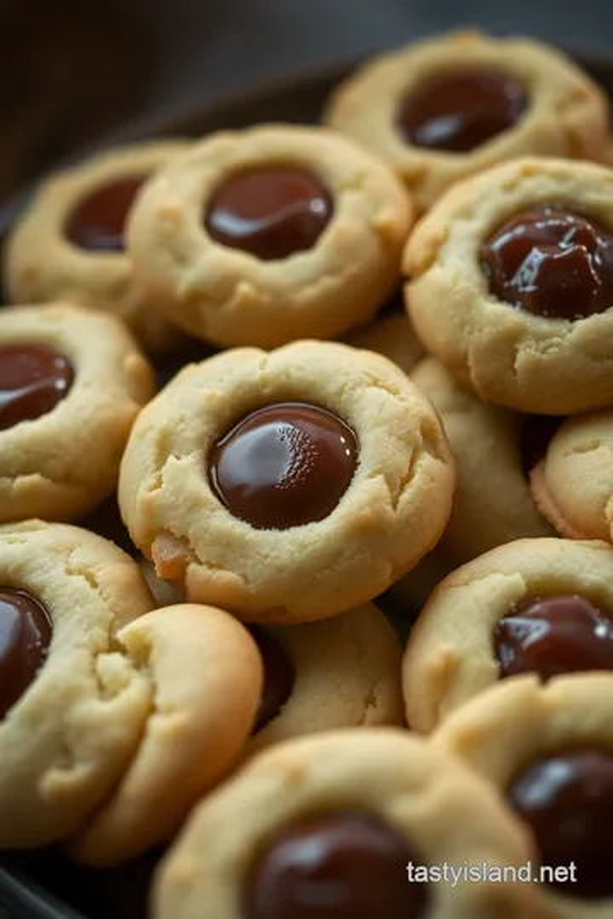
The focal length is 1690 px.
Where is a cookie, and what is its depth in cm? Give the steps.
Position in the image: (286, 479)
Edges: (120, 499), (450, 465)
Apparent span = sqrt((450 - 120)**2 + (499 - 465)**2) = 332 px
Real span ~ 4.9 cm
Distance from the camera = focal length * real span / apparent span = 1690 * 4.9 / 332 = 24.9 cm
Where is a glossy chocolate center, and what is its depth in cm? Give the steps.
Position in the image: (285, 465)
Edges: (213, 489), (356, 441)
Apparent span = sqrt((356 - 213)**2 + (489 - 441)**2) = 151 px
Real span ~ 2.2 cm
Distance from the camera = focal length * real span / apparent span = 1690 * 2.2 / 151 = 24.6 cm
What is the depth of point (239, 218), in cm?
28.7
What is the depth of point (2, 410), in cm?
27.4
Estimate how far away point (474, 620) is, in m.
0.24
